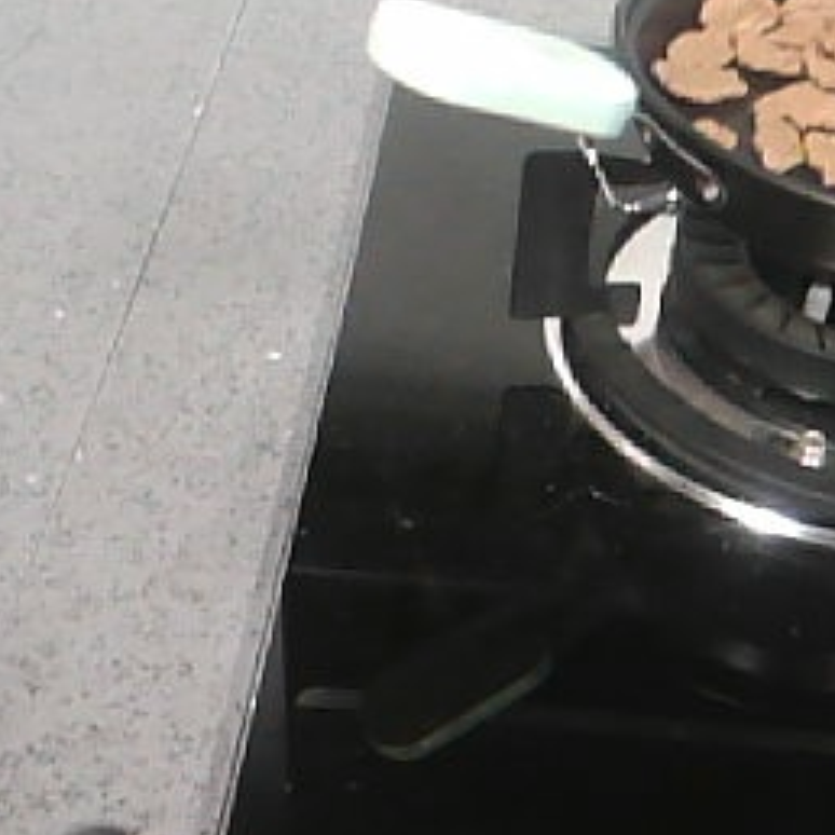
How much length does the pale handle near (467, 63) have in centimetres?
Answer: At its longest, the pale handle near (467, 63) measures roughly 6.2 cm.
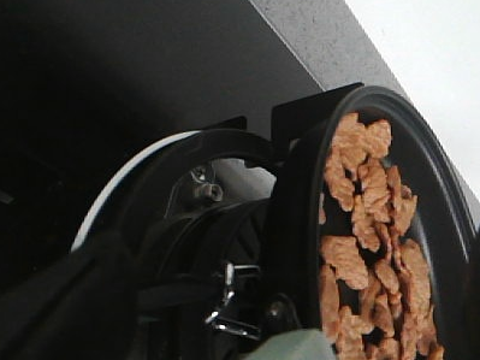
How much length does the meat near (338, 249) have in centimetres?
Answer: At its longest, the meat near (338, 249) measures roughly 2.2 cm.
